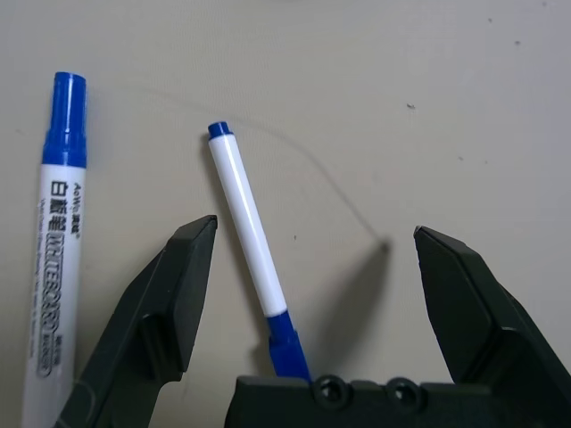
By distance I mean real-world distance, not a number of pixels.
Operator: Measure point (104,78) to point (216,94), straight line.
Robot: ~4.3cm.
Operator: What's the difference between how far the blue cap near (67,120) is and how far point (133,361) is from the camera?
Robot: ~5.5cm.
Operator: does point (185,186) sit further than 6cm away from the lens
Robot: Yes.
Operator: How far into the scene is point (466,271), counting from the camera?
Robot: ~9.3cm.
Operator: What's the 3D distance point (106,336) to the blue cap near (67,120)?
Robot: ~9.1cm.
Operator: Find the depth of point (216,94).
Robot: ~13.6cm.
